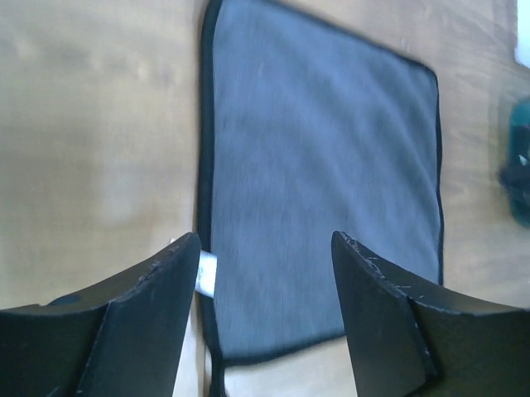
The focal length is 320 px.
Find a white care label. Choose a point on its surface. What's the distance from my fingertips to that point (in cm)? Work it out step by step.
Where the fingertips would meet: at (261, 234), depth ~ 14.9 cm
White care label: at (204, 283), depth ~ 21.5 cm
Forward = object depth - fingertip depth = 21.5 - 14.9 = 6.6 cm
Right of the fingertips ~ -3.9 cm
Down from the fingertips ~ 4.1 cm
Distance = sqrt(forward**2 + right**2 + down**2) = sqrt(6.6**2 + (-3.9)**2 + 4.1**2) = 8.7 cm
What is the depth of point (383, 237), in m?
0.314
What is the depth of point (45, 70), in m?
0.181
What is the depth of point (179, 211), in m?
0.217
